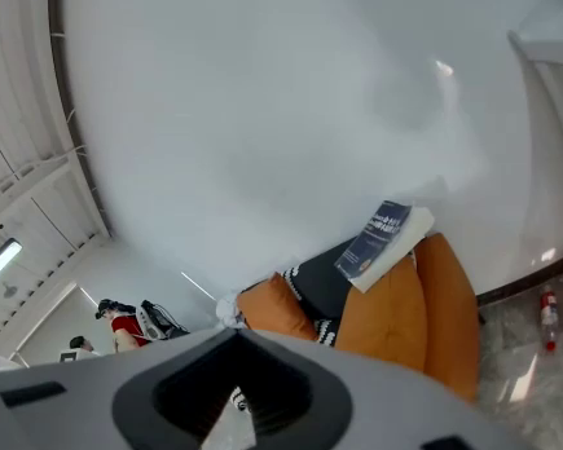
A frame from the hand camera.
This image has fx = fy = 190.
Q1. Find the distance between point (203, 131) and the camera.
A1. Point (203, 131) sits about 60.5 centimeters away.

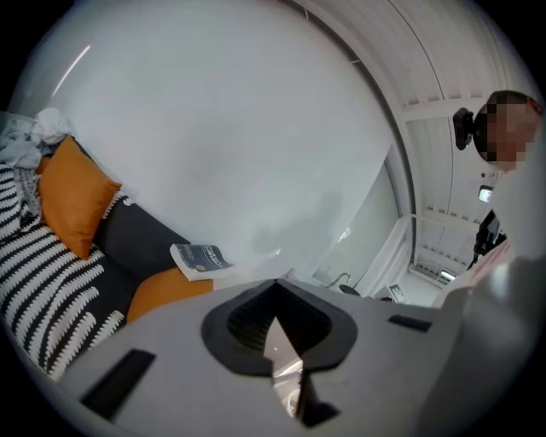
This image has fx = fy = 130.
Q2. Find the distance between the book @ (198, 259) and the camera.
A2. The book @ (198, 259) sits about 41.0 centimeters away.

